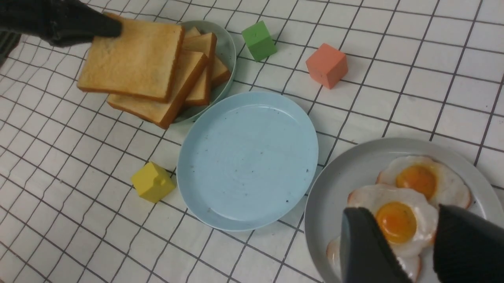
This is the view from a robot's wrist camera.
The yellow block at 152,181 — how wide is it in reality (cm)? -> About 5.1 cm.
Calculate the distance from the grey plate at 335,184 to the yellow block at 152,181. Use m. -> Approximately 0.227 m.
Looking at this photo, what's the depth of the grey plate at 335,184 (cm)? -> Approximately 40.7 cm.
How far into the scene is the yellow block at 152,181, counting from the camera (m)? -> Estimated at 0.455 m.
